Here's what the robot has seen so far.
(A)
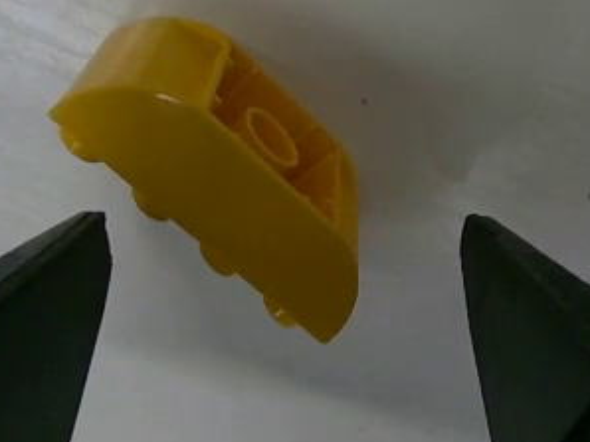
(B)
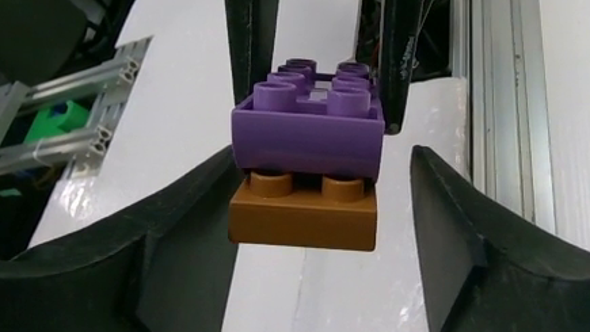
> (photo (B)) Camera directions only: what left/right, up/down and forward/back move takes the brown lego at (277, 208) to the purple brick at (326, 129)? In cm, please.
right by 1.0 cm; up by 1.7 cm; back by 0.1 cm
